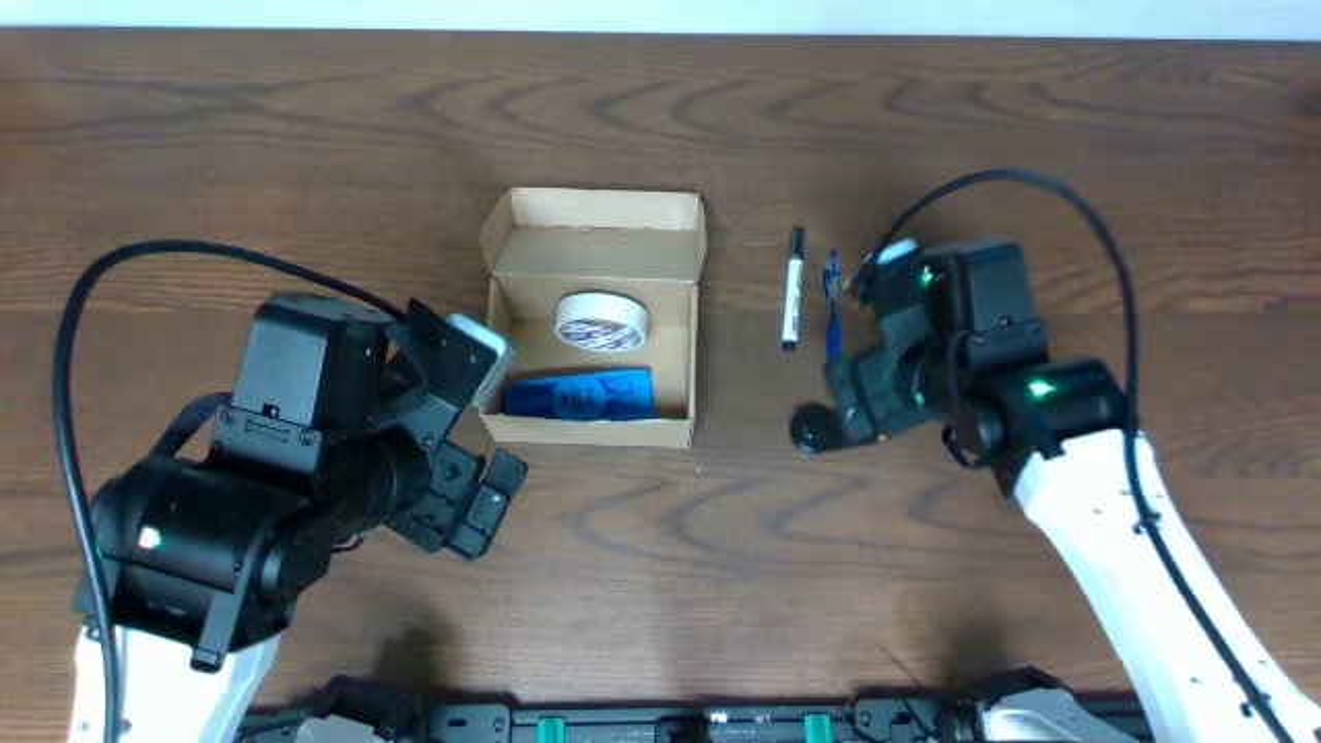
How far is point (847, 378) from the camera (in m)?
0.717
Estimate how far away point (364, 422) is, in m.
0.459
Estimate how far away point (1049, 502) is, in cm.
51.4
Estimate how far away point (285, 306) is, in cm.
42.7
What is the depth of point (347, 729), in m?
0.657
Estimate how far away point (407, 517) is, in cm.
54.9
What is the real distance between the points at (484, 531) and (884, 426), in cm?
31.4
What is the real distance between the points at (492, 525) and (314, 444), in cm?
15.6
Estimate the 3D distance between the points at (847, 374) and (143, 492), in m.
0.488
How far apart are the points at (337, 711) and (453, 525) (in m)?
0.225
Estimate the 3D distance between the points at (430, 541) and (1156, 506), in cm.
39.6
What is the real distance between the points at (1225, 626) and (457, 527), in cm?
40.3
